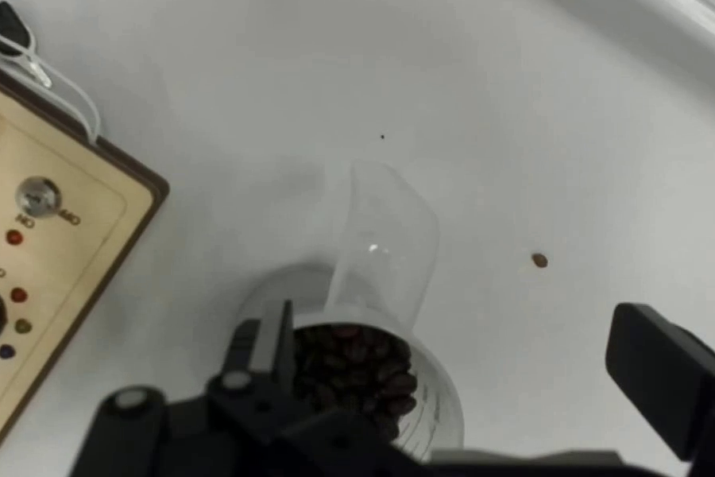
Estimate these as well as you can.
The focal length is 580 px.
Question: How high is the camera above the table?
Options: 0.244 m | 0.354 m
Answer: 0.244 m

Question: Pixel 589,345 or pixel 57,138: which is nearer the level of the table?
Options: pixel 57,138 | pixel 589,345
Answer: pixel 589,345

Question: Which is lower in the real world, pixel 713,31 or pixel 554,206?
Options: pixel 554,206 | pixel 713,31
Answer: pixel 554,206

